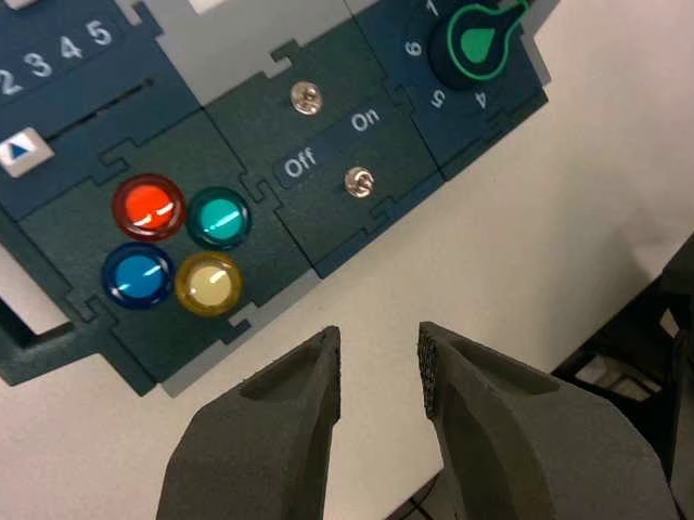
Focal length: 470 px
The twin toggle near (305,99) is at a depth of 25 centimetres.
Point (569,154) is at a depth of 43 centimetres.
Point (470,312) is at a depth of 41 centimetres.
